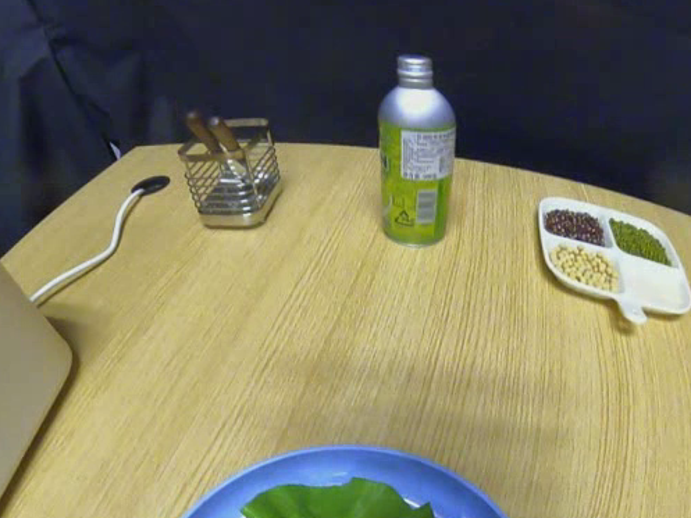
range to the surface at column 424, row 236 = 16.9 in
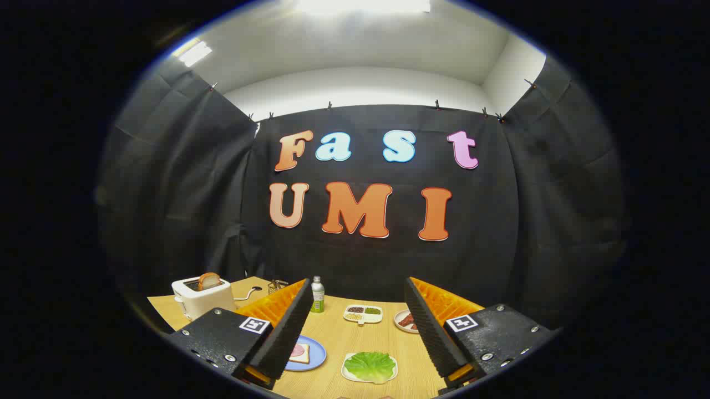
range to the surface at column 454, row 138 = 36.2 in
